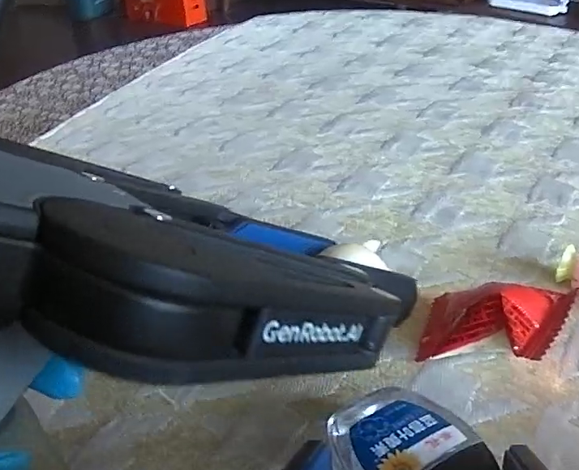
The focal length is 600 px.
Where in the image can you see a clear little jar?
(412,467)

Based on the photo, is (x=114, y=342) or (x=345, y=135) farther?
(x=345, y=135)

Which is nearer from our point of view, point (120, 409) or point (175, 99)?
point (120, 409)

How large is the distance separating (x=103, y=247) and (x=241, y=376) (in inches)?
1.42

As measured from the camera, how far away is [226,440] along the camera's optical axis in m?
0.188

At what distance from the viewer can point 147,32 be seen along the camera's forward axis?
233.8 cm

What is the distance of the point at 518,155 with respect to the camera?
1.002 ft

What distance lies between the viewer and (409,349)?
206 millimetres

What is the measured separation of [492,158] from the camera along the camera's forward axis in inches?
11.99

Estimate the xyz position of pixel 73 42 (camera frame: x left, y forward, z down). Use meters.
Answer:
(0.978, 2.464, -0.854)

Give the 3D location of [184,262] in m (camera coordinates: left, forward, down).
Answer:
(0.017, 0.099, 0.004)

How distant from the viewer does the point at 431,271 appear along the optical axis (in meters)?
0.239

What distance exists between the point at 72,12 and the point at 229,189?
2950mm

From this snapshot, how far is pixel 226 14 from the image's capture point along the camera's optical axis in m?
2.332

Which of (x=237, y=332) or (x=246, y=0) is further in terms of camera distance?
(x=246, y=0)

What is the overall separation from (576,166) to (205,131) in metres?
0.219

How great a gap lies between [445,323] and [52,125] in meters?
0.371

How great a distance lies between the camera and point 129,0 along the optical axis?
2.523m
